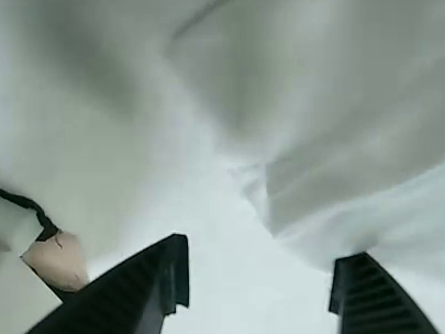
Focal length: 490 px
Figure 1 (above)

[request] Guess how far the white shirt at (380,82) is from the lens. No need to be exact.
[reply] 5 inches
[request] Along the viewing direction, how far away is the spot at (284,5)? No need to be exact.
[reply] 5 inches
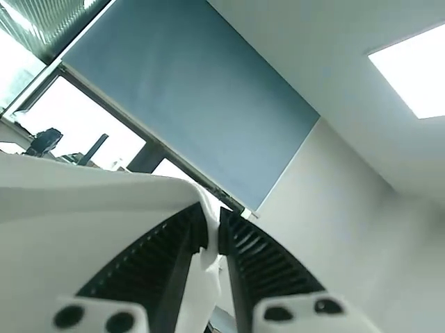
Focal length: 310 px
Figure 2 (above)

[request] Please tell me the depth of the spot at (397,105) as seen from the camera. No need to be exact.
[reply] 83 inches
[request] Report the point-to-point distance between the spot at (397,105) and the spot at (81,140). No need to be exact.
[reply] 90 inches
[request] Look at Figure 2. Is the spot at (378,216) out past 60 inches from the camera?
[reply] yes
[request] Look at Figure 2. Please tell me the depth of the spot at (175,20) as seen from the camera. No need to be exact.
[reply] 89 inches
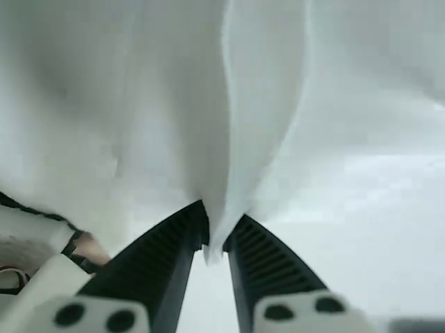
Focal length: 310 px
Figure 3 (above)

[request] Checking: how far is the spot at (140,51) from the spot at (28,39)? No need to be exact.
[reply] 2 inches
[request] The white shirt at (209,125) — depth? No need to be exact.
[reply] 5 inches
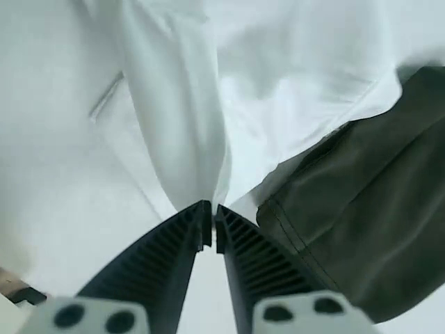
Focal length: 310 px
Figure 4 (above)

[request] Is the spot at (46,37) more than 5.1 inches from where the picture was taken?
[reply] yes
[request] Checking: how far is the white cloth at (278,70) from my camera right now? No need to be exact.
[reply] 7 inches
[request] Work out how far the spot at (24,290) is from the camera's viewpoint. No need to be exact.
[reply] 8 inches
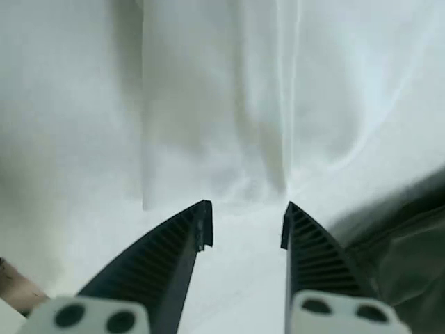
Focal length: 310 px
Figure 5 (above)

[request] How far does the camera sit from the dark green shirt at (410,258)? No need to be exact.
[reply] 7 inches
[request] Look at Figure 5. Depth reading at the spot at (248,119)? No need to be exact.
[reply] 6 inches
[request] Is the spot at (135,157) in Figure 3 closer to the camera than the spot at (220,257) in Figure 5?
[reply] yes
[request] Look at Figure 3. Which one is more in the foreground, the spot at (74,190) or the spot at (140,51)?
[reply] the spot at (140,51)
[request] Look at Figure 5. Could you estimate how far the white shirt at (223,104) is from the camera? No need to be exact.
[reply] 6 inches
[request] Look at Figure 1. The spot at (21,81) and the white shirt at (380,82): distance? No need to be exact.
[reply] 4 inches
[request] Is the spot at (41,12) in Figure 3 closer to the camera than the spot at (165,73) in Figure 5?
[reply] yes
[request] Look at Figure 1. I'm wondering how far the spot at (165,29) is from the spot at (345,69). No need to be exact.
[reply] 2 inches
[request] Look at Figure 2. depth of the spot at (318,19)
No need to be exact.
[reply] 75 inches
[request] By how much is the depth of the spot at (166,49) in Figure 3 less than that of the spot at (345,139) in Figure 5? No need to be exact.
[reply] 2 inches
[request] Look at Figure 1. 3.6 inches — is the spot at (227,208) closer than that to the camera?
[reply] no
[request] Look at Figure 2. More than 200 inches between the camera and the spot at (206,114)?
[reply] no
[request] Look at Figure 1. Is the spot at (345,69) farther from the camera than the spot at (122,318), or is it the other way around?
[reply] the spot at (345,69)
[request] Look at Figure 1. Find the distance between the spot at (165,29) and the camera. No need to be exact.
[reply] 5 inches
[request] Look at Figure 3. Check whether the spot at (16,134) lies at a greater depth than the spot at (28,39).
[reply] yes
